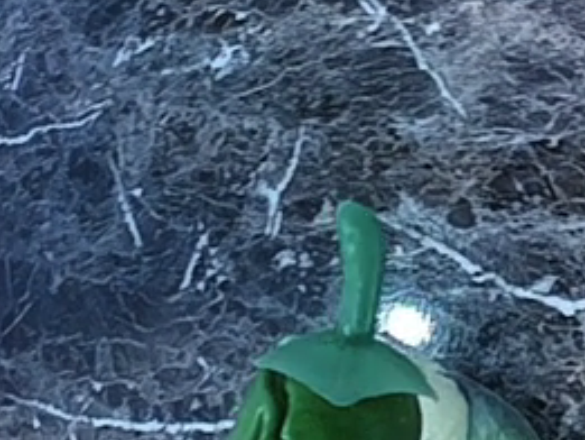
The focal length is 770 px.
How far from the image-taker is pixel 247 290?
46.0 centimetres

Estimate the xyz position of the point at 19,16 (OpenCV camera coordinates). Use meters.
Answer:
(-0.276, -0.197, 0.717)

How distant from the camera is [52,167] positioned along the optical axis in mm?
607

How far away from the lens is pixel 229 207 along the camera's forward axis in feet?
1.592

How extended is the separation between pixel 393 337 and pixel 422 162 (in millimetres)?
96

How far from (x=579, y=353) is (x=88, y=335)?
1.096 feet

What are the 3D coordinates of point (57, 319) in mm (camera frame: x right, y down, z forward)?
(-174, 77, 553)

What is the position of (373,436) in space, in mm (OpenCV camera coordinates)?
(9, 25, 85)

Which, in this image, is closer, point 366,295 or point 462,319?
point 366,295

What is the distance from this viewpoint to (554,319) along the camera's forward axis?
0.351 metres

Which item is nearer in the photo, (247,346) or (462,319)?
(462,319)

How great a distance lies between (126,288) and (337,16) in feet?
0.759

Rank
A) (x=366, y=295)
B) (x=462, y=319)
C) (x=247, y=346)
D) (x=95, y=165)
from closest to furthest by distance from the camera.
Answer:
(x=366, y=295) → (x=462, y=319) → (x=247, y=346) → (x=95, y=165)

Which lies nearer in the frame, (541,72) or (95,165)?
(541,72)

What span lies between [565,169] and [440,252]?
78 millimetres

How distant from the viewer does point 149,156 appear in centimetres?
54.2

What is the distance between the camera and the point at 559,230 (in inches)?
14.23

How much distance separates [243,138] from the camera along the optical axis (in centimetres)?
49.6

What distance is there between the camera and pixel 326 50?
0.477 m

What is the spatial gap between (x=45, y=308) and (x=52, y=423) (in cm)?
8.9

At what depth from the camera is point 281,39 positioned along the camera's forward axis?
0.501m

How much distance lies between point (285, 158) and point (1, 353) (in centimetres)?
29.4

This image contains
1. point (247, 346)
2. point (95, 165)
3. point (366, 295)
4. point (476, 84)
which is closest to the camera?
point (366, 295)
